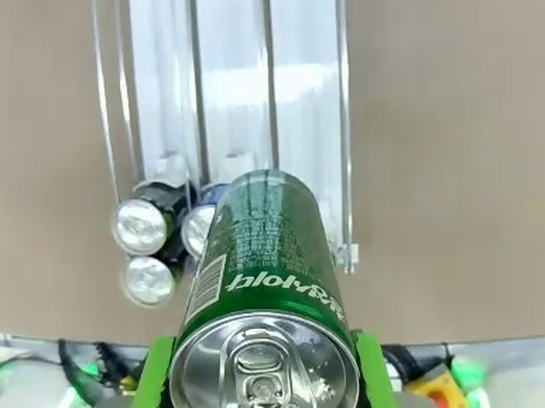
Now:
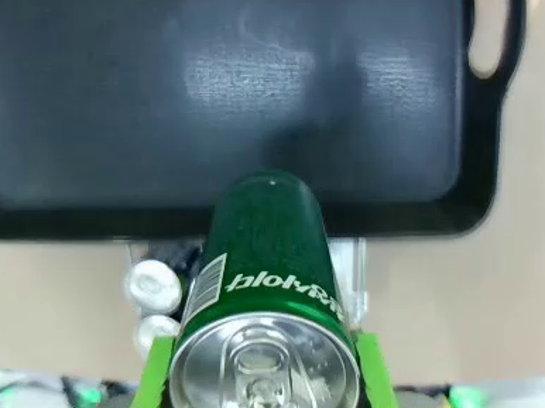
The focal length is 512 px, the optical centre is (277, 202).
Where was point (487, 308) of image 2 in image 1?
[481, 262]
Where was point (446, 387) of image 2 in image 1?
[447, 357]
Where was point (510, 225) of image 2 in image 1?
[500, 174]
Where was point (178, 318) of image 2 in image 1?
[163, 259]
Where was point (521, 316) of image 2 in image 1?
[517, 272]
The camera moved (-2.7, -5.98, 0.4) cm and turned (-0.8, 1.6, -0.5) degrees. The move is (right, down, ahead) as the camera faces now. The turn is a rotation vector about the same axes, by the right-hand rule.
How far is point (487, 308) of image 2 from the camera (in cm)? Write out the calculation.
Same point in image 1: (481, 262)
Lens distortion: too large to triangulate
Depth by eye ~ 54.8 cm
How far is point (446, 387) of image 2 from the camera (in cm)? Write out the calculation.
Same point in image 1: (447, 357)
Lens distortion: too large to triangulate
Depth by eye ~ 74.4 cm
